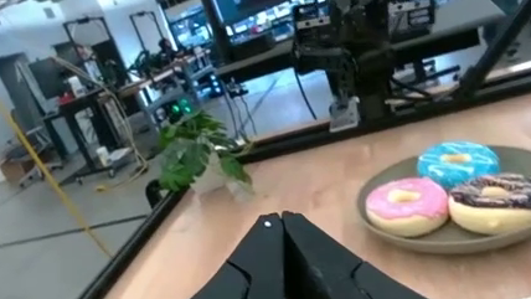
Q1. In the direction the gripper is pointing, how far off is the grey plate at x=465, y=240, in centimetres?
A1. 21.0

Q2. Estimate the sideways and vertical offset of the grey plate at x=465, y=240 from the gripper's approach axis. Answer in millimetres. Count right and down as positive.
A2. (190, 138)

